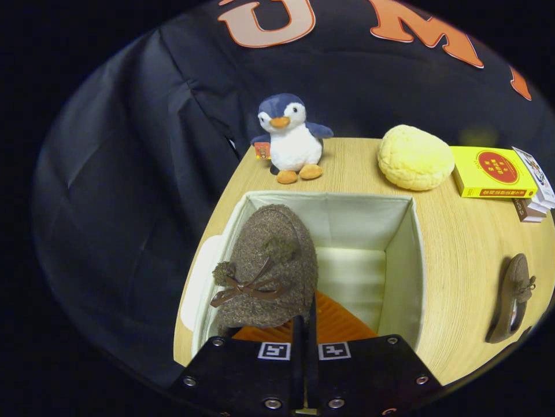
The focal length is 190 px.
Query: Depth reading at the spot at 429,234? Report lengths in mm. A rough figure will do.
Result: Depth: 279 mm.
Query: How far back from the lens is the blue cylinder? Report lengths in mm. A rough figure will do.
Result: No blue cylinder in view, so I can't say.
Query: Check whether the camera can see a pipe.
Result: No
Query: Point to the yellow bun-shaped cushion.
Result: 415,157
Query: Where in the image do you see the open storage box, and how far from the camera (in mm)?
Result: 402,255, 178 mm
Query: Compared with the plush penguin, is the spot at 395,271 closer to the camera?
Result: Yes
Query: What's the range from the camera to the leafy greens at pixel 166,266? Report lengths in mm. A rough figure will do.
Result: I don't see the leafy greens anywhere in the frame.
